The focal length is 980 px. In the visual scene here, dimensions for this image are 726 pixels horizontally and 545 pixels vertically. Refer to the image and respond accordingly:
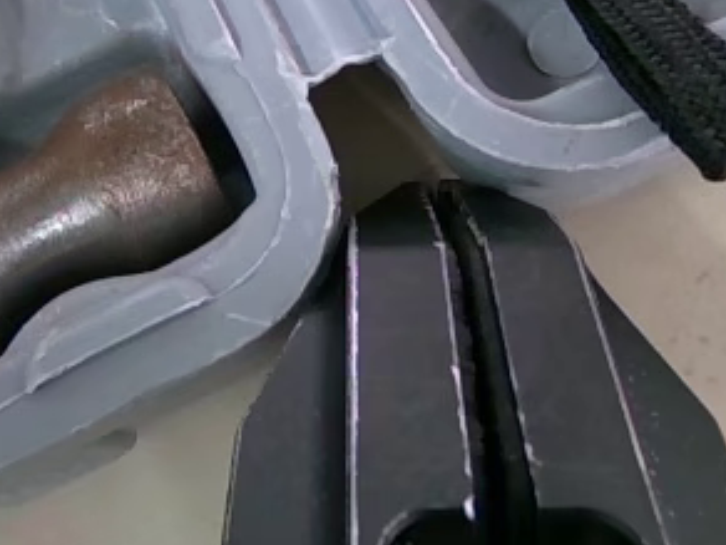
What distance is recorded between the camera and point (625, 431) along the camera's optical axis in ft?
0.215

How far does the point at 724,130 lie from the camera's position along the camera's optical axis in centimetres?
7.4

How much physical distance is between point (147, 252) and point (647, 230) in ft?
0.161

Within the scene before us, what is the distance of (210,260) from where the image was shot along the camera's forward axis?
0.082m

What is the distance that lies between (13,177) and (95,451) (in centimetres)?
2.6

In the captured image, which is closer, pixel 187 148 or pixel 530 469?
pixel 530 469

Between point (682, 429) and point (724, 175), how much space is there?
0.020 m

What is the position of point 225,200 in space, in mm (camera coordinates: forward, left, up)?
(86, 12, 7)

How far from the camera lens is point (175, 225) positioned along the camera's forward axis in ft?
0.282

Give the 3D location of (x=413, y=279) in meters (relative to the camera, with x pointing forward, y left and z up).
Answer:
(0.081, -0.004, -0.001)

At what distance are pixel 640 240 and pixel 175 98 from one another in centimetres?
4.8

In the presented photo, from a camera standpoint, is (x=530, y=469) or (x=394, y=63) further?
(x=394, y=63)

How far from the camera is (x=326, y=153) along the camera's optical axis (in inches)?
3.28

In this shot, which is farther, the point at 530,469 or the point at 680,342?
the point at 680,342

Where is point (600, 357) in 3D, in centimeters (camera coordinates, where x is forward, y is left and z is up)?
(7.3, -1.8, -0.6)

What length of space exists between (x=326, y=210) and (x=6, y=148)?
0.040m

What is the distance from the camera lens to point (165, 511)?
0.095 m

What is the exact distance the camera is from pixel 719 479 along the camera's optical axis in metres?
0.064

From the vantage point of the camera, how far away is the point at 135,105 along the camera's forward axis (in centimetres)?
8.7

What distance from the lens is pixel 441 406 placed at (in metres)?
0.067
